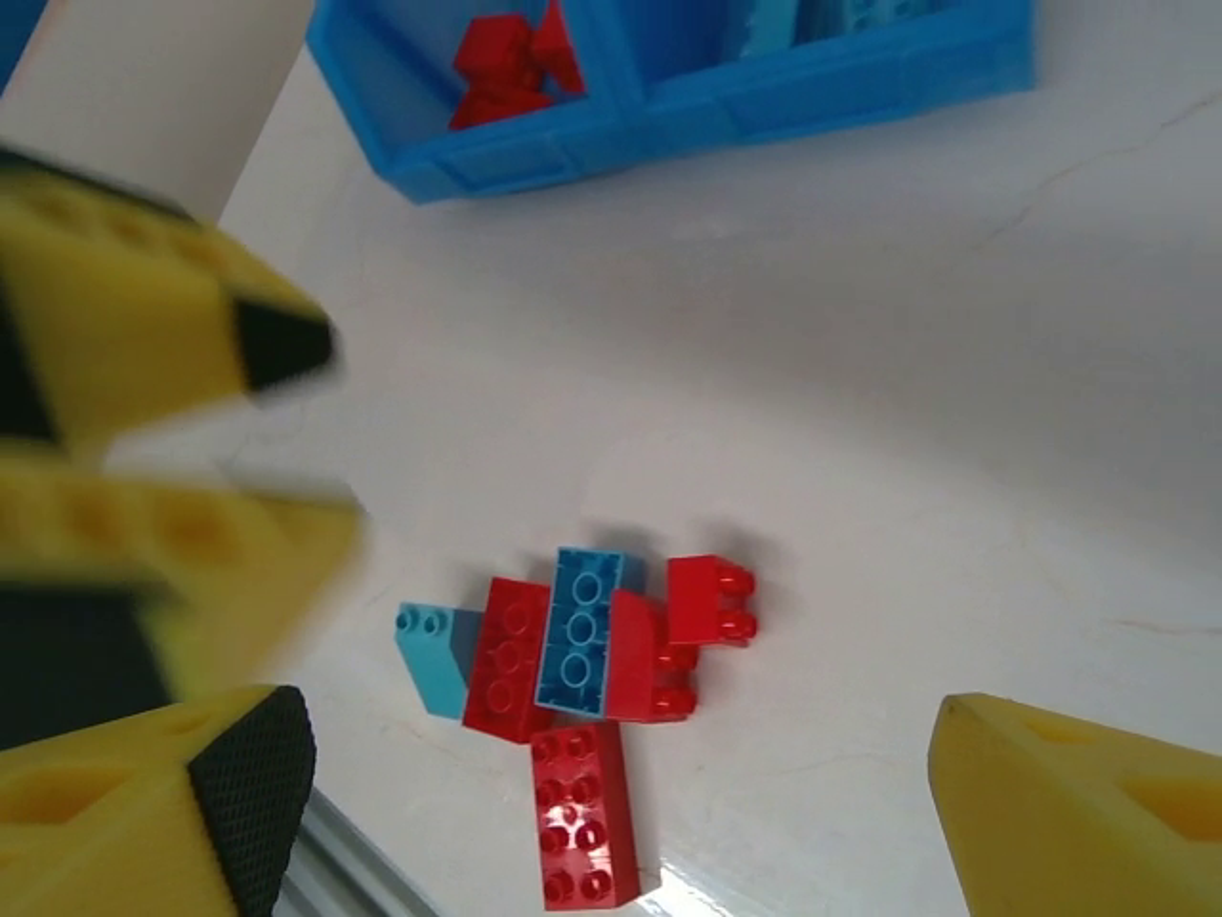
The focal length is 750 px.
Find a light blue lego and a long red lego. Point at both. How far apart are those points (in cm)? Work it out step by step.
Light blue lego: pixel (569, 686), depth ≈ 29.2 cm
Long red lego: pixel (587, 849), depth ≈ 27.3 cm
Gap across the image ≈ 5.4 cm
Depth gap = 29.2 − 27.3 = 1.9 cm
Total distance = √(gap across the image² + depth gap²) = √(5.4² + 1.9²) = 5.7 cm
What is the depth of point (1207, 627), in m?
0.219
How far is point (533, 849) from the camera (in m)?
0.307
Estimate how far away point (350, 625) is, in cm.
39.2
